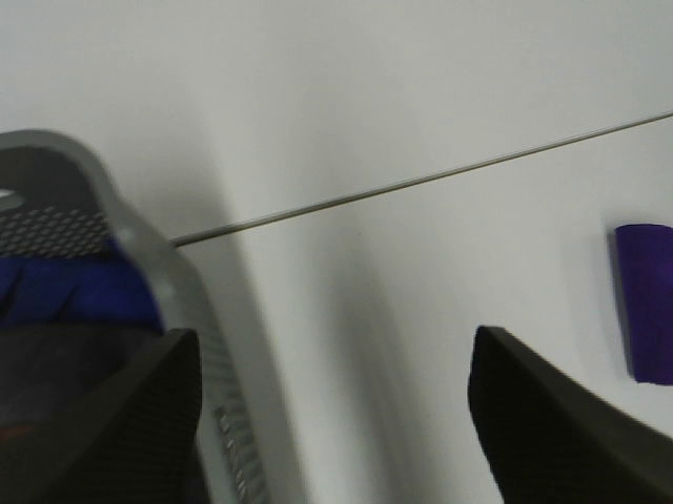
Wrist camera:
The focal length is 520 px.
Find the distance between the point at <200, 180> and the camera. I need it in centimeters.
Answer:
About 41.4 cm
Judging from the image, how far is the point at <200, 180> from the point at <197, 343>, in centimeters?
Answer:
About 31.3 cm
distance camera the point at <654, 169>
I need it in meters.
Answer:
About 0.450 m
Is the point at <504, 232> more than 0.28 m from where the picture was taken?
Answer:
Yes
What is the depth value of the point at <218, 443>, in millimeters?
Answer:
About 189 mm
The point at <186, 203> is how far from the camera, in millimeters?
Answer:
About 408 mm
